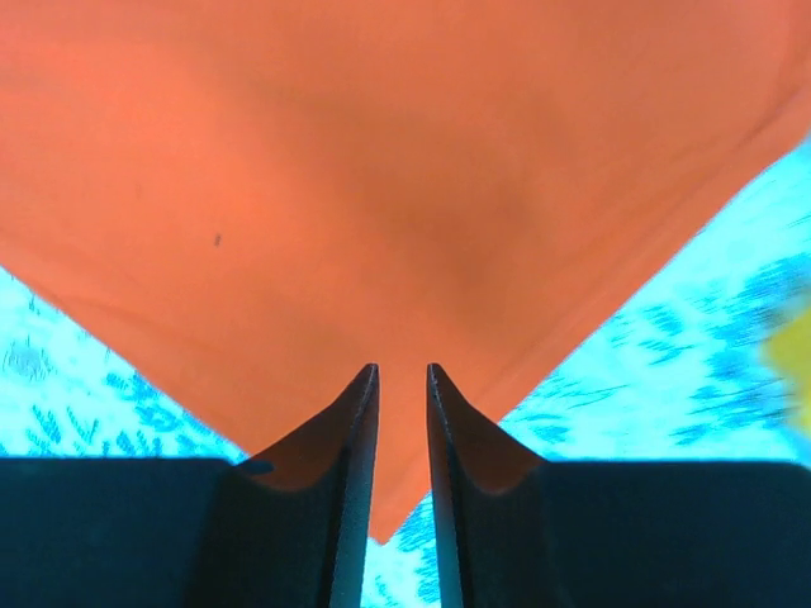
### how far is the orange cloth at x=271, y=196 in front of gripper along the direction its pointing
107 mm

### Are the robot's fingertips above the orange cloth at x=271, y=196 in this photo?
No

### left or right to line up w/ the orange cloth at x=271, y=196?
Left

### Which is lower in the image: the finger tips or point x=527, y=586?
Point x=527, y=586

